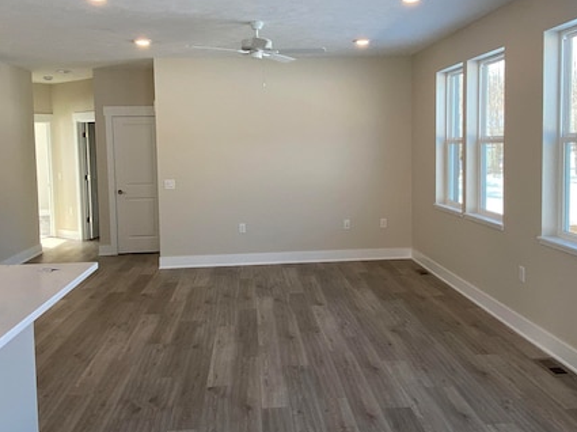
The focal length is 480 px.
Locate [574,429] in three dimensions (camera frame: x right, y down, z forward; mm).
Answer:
(1498, 1111, 2565)

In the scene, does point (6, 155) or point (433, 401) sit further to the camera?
point (6, 155)

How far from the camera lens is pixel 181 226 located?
20.5 feet

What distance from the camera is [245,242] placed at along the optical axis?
6.34 meters

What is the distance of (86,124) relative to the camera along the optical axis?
8576 mm

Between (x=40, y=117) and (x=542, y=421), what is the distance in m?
8.65

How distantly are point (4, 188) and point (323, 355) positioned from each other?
16.1ft

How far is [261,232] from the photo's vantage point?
6.34 m

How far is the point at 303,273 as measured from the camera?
583cm

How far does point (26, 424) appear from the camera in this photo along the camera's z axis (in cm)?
221

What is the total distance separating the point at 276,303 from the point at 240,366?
4.43ft

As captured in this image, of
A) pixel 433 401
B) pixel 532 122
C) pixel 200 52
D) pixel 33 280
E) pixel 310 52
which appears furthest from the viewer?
pixel 200 52

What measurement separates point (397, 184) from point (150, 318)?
3578mm

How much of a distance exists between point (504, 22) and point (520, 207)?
5.01ft

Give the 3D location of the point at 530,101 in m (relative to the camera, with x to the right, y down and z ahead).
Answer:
(1.83, -0.87, 3.55)

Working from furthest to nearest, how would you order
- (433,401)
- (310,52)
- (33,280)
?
(310,52), (433,401), (33,280)

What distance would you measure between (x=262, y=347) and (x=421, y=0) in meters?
2.93

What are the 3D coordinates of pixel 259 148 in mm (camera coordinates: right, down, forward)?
(-363, -874, 6185)

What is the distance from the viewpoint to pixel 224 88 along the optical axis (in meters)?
6.05

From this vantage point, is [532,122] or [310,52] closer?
[532,122]

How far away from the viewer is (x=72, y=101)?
8.32 meters

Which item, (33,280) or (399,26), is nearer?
(33,280)

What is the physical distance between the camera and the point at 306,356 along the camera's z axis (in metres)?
3.54
